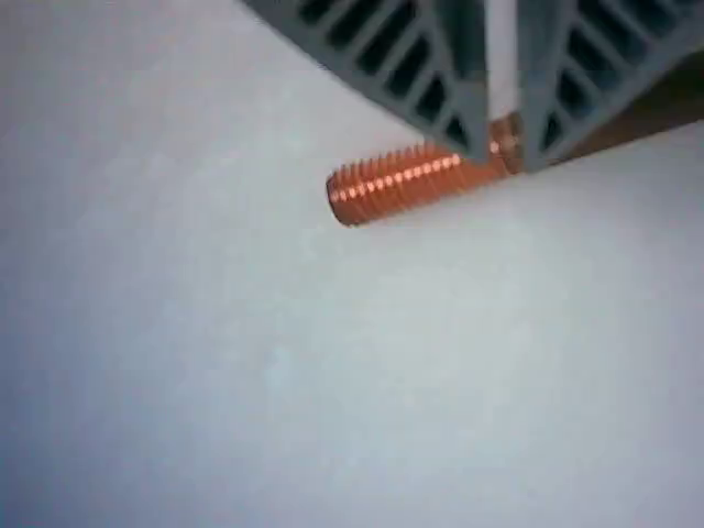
[request] please estimate depth for the spot at (177, 452)
Answer in m. No need to be exact.
[reply] 0.16
[request] How far back from the lens is the spot at (450, 481) in m? No need to be exact.
[reply] 0.15
[request] please estimate depth for the spot at (276, 453)
Answer in m. No need to be exact.
[reply] 0.16
[request] What's the range from the camera to the spot at (545, 465) in m? No need to be exact.
[reply] 0.15
[request] Looking at this photo, what's the depth of the spot at (36, 494) in m? No need to be exact.
[reply] 0.15
[request] For this image, determine the depth of the spot at (391, 395). Answer in m. No need to be exact.
[reply] 0.16
[request] i need the depth for the spot at (629, 497)
Answer in m. No need to be exact.
[reply] 0.15
